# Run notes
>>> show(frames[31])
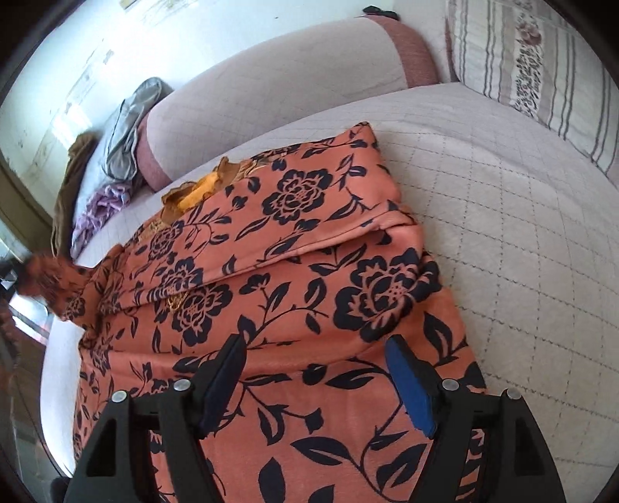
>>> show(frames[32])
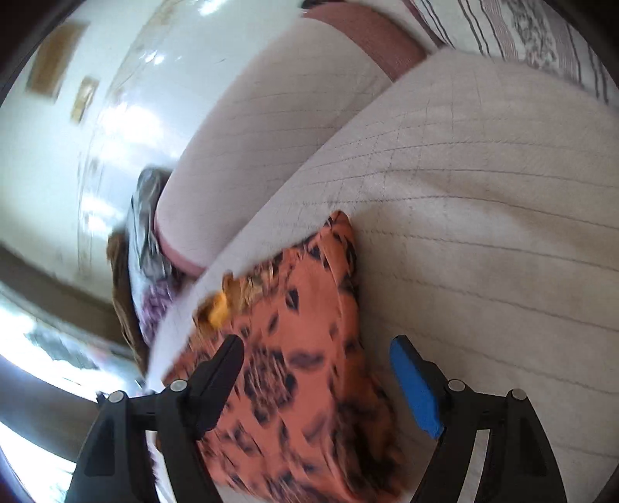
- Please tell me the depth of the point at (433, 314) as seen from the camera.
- 16.9 cm
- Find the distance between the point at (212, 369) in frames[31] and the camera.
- 8.2 cm
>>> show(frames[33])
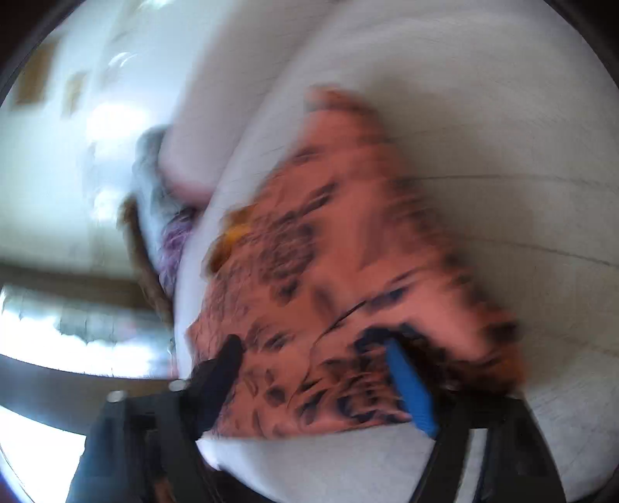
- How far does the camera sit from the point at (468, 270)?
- 11.2 cm
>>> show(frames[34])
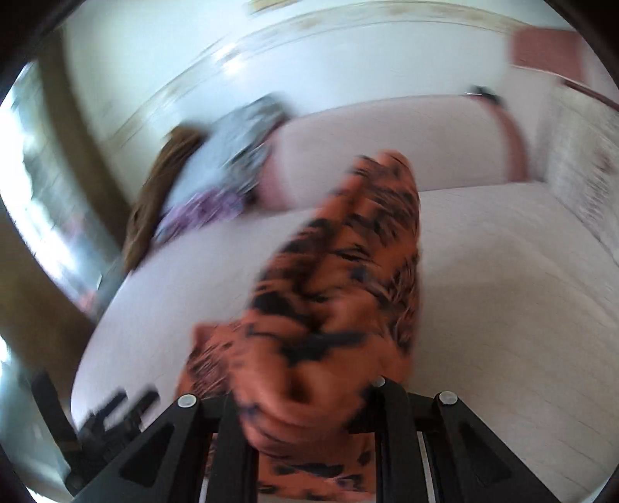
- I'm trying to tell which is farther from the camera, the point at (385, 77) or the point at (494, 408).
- the point at (385, 77)
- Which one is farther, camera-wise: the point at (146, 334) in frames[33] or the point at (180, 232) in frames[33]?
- the point at (146, 334) in frames[33]
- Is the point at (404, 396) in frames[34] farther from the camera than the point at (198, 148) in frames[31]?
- no
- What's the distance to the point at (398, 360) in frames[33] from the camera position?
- 9.1 cm
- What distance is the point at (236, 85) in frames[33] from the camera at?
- 38.7 cm
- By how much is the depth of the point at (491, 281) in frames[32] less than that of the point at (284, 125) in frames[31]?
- 30.2 cm
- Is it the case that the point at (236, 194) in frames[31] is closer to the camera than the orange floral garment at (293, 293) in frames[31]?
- no
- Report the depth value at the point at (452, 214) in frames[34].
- 49.5 cm
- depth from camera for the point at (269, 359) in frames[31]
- 15.9 cm
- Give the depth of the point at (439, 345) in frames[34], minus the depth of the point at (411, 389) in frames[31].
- 21.9 cm
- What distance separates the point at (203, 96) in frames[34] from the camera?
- 71.3 cm
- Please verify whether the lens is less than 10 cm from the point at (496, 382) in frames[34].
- no
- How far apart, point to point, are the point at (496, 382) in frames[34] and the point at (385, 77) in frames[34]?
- 85.1 cm
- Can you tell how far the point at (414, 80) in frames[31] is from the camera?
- 38.0 cm
